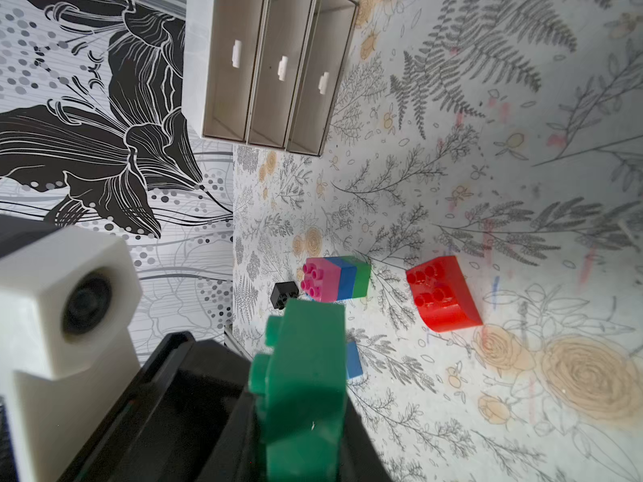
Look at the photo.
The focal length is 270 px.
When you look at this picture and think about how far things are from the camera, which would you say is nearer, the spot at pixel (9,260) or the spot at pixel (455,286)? Looks like the spot at pixel (9,260).
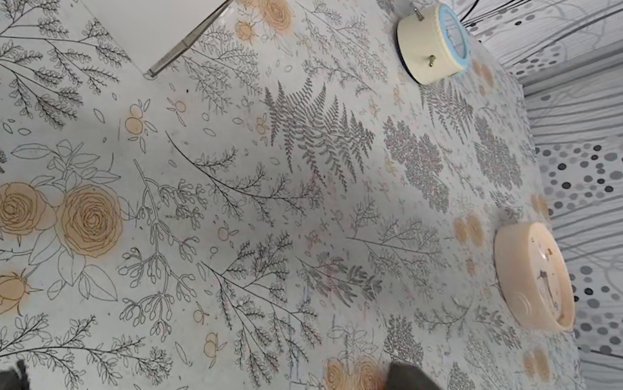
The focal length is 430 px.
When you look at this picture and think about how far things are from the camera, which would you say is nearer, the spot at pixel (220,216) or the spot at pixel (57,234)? Looks like the spot at pixel (57,234).
